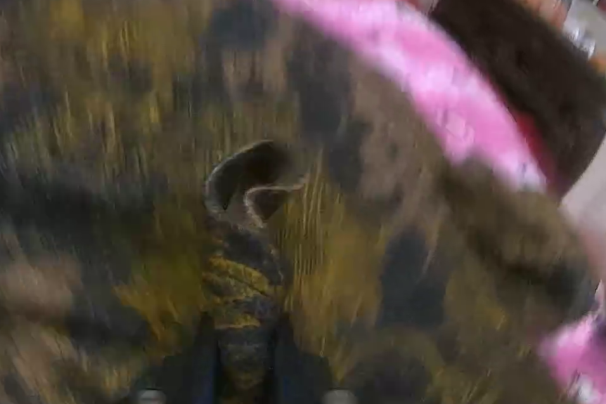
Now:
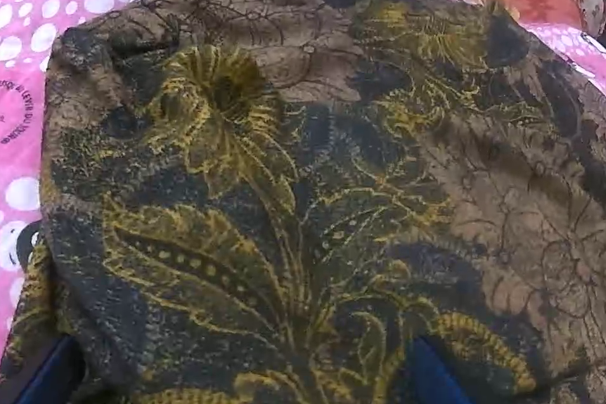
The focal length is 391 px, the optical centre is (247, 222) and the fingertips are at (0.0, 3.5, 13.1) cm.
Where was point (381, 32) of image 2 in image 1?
[44, 37]
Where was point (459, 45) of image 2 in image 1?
[158, 40]
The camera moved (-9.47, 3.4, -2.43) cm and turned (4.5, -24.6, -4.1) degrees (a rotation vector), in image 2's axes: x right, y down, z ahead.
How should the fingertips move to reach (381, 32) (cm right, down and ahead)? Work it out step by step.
Match in image 1: (44, 37)
Lens distortion: too large to triangulate
Estimated depth ~ 19.1 cm
Right of the camera ~ 7.5 cm
Down from the camera ~ -10.7 cm
Offset = (right, down, depth) - fingertips = (7.5, -10.7, 19.1) - (0.0, 3.5, 13.1) = (7.5, -14.2, 6.0) cm
Between the fingers? no
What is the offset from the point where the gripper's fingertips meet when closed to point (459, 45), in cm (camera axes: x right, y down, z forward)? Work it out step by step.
Match in image 1: (158, 40)
Lens distortion: too large to triangulate
Estimated depth ~ 19.4 cm
Right of the camera ~ 12.9 cm
Down from the camera ~ -10.8 cm
Offset = (right, down, depth) - fingertips = (12.9, -10.8, 19.4) - (0.0, 3.5, 13.1) = (12.9, -14.3, 6.3) cm
Between the fingers? no
